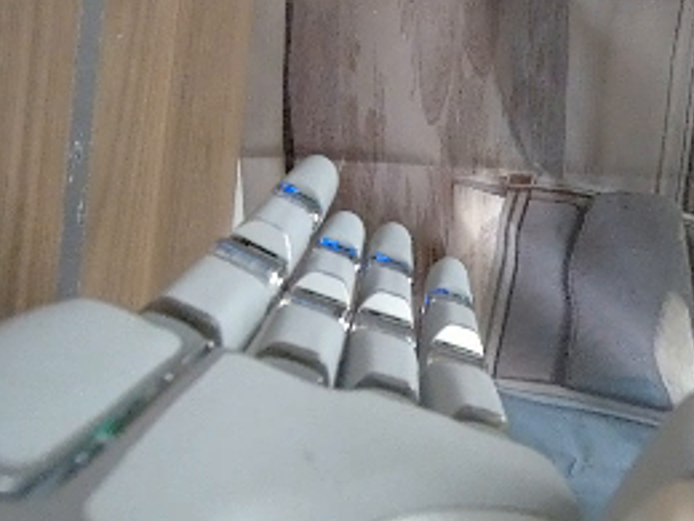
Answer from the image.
What distance is the surface at (559, 25) from the camera at? -> Around 18.1 inches.
I want to know how far the surface at (4, 164) is from the camera. -> Around 8.8 inches.
Need the farther of the surface at (129, 89) and the surface at (487, 97) from the camera. -> The surface at (487, 97).
Of the surface at (161, 193) and the surface at (607, 415), which sits deeper in the scene? -> The surface at (607, 415).
Give me the direct distance from the surface at (559, 25) to the surface at (161, 193). -> Around 12.8 inches.
